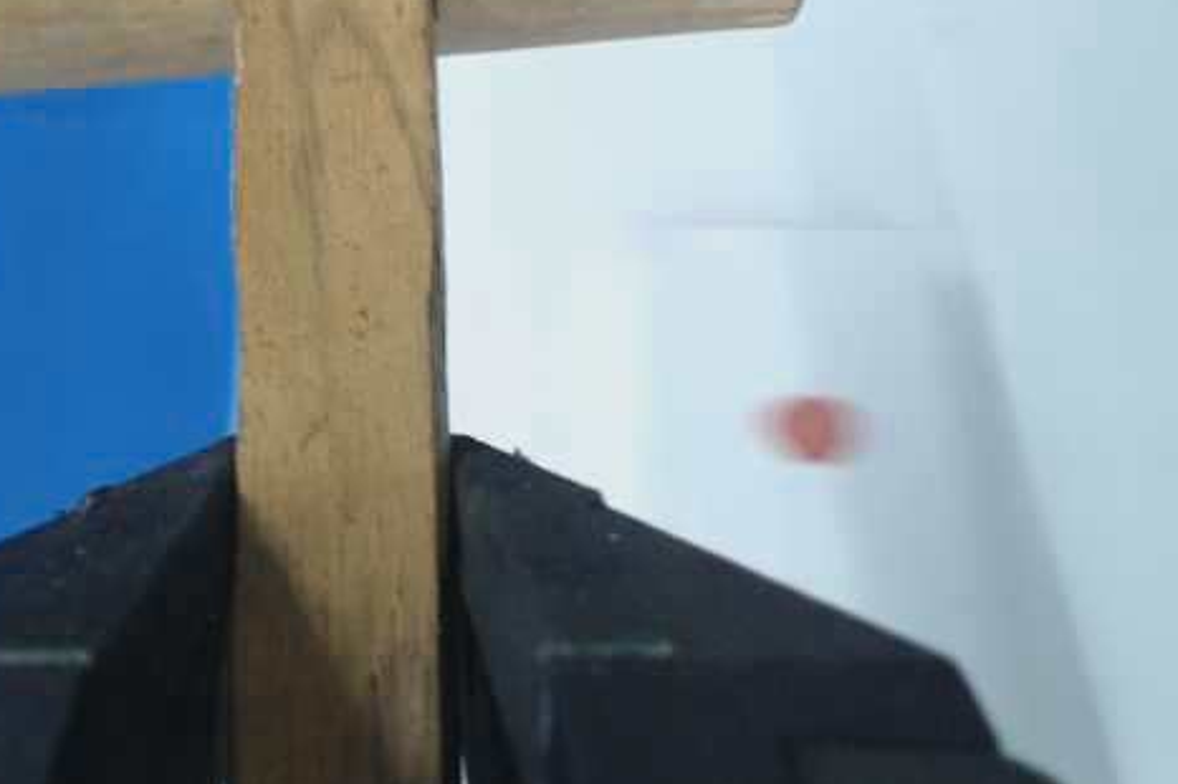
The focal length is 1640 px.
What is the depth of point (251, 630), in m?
0.132
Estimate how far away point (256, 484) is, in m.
0.135
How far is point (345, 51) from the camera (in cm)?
14.5
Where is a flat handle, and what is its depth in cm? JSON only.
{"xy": [337, 400], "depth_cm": 13.6}
